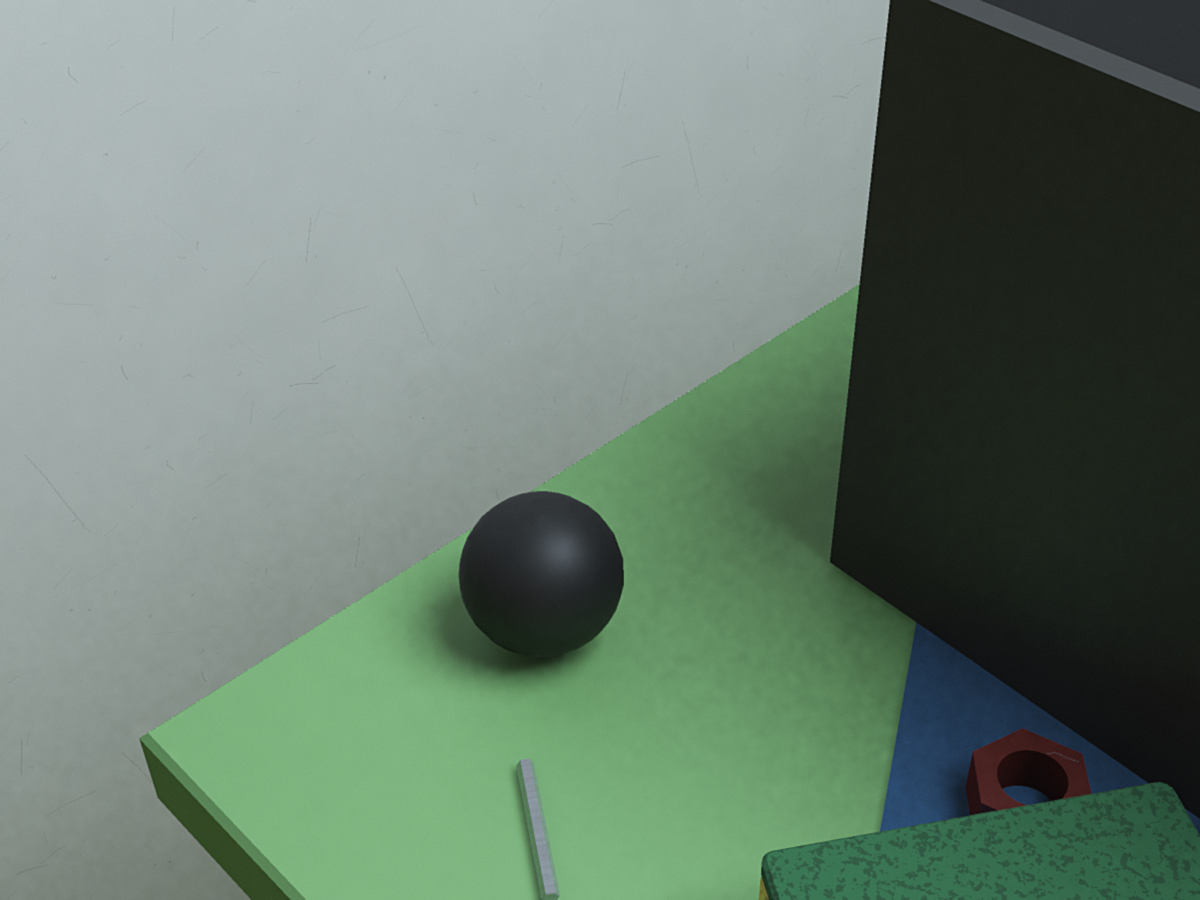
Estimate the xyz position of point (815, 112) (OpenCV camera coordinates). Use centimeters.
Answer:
(13.3, -20.8, 100.9)

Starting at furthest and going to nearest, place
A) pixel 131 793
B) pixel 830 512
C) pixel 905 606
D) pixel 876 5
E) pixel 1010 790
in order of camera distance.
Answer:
pixel 876 5 → pixel 131 793 → pixel 830 512 → pixel 905 606 → pixel 1010 790

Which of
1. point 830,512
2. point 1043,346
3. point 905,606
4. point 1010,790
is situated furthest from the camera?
point 830,512

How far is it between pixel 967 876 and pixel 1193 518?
3.51 inches

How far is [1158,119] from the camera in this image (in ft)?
1.012

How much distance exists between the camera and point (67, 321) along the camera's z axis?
695 millimetres

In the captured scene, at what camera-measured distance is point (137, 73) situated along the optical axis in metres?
0.661

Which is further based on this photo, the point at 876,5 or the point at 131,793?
the point at 876,5

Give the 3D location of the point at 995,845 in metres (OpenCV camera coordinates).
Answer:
(0.082, 0.082, 0.341)

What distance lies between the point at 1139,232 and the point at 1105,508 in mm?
70

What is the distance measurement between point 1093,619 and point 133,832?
64.1cm

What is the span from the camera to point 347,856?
385 millimetres

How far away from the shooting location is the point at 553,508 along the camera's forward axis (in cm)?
41.2

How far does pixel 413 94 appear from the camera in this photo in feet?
2.529

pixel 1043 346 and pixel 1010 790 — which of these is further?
pixel 1010 790

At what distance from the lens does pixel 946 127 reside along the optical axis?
0.349 meters

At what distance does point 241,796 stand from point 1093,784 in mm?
206

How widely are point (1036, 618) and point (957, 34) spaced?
0.145 meters

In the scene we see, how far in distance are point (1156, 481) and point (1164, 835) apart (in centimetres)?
7.4

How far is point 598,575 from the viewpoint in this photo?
409 millimetres

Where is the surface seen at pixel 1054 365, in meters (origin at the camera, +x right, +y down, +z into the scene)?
(0.099, -0.018, 0.357)

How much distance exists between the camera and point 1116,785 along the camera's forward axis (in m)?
0.395

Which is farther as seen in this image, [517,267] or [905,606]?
[517,267]
